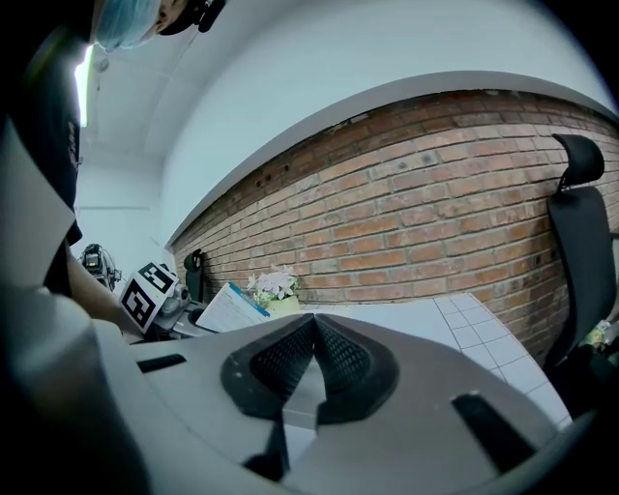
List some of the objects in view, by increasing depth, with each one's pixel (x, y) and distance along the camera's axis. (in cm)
- white flower bouquet: [280, 284], 49.1 cm
- black office chair: [194, 279], 100.7 cm

